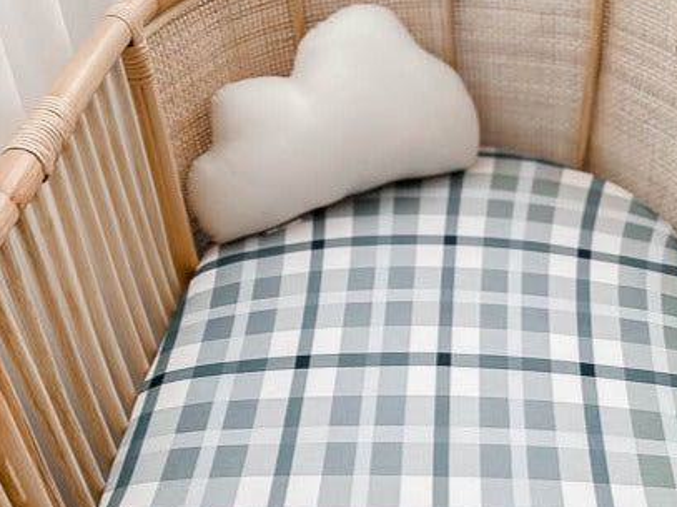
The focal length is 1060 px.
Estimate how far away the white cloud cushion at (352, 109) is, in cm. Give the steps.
Opposite edges: (187, 198), (476, 108)
Actual size ≈ 35.6 cm
Apparent size = √((476 - 187)² + (198 - 108)²) = 303 px
Distance from the camera = focal length · actual size / apparent size = 1060 · 35.6 / 303 = 124.5 cm
